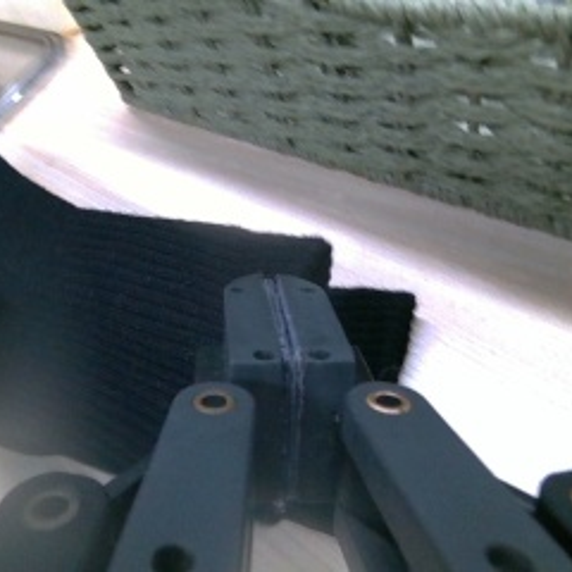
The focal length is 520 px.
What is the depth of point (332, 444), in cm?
7.7
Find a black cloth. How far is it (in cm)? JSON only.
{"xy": [39, 303], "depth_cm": 19.3}
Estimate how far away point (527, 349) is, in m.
0.14
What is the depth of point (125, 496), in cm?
6.1
